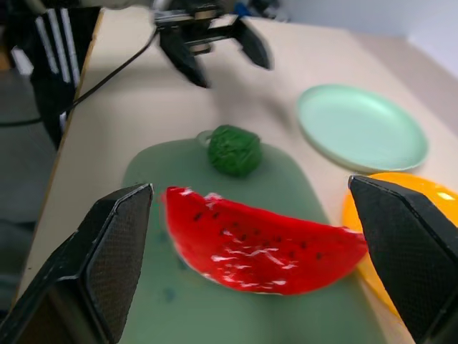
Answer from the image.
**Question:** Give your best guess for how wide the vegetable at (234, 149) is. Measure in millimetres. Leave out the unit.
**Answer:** 57

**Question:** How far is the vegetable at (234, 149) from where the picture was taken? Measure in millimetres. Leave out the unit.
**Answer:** 287

